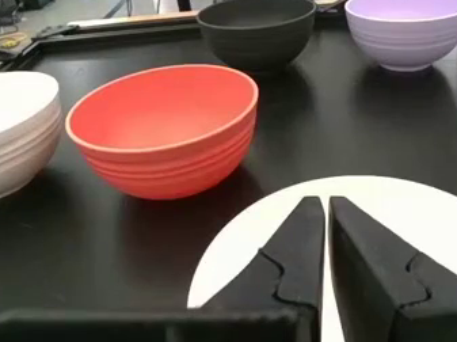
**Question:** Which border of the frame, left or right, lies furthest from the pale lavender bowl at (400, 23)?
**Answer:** left

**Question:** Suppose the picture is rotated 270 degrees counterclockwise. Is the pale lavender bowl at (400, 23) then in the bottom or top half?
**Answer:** bottom

